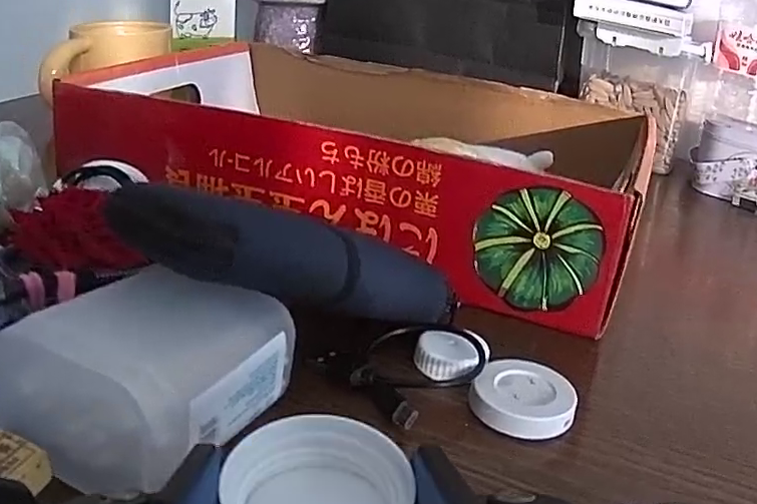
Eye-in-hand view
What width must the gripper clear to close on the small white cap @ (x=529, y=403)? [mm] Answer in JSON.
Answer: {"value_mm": 40}
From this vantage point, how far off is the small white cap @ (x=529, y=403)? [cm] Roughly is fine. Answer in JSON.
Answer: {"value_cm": 26}
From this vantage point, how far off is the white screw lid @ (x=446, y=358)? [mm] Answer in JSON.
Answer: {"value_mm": 285}
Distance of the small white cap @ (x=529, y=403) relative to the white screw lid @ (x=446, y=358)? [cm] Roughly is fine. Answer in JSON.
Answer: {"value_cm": 4}
